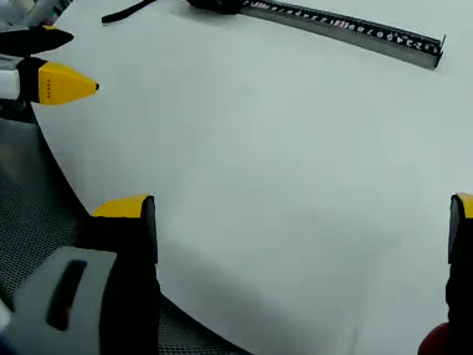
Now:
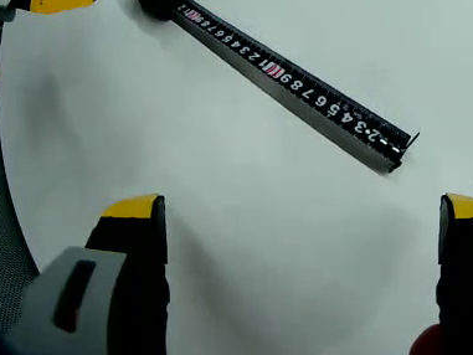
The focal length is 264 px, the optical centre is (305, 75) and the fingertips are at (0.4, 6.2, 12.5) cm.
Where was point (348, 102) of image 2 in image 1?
[396, 31]
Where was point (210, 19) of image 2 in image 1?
[275, 5]
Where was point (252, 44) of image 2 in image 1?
[318, 13]
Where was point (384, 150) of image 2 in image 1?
[428, 51]
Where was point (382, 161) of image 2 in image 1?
[428, 58]
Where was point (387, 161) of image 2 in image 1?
[432, 57]
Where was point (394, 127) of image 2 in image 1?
[429, 38]
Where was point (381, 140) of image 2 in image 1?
[424, 47]
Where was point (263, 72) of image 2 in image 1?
[336, 27]
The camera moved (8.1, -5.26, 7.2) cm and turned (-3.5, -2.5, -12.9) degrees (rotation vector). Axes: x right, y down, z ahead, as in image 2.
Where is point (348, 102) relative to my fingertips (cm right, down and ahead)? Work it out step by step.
In image 1: (396, 31)
Lens distortion: too large to triangulate
Depth ~ 16.6 cm
Right of the camera = (x - centre x) * depth / focal length = (348 - 305) * 16.6 / 264 = 2.7 cm
Down from the camera = (y - centre y) * depth / focal length = (102 - 75) * 16.6 / 264 = 1.7 cm
From the fingertips = (right, down, depth) - fingertips = (2.7, 1.7, 16.6) - (0.4, 6.2, 12.5) = (2.3, -4.5, 4.1) cm
If I closed now, would that point be between the fingertips? no
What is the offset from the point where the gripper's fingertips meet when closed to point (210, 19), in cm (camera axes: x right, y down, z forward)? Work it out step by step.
In image 1: (275, 5)
Lens distortion: small
Without the rotation = (275, 5) rotated by (3.5, 2.5, 12.9) degrees = (305, -16)
Shift in x = 305 - 210 = 95 px
Pixels from centre = 305 - 305 = 0 px
Depth = (focal length * move right - pixels from centre * move ahead) / shift = (264 * 8.1 - 0 * 7.2) / 95 = (2138.4 - 0) / 95 = 2138.4 / 95 = 22.5 cm
Right of the camera ~ -8.6 cm
Down from the camera ~ -5.1 cm
From the fingertips = (right, down, depth) - fingertips = (-8.6, -5.1, 22.5) - (0.4, 6.2, 12.5) = (-9.0, -11.3, 10.0) cm
If I closed now, would that point be between the fingertips? no
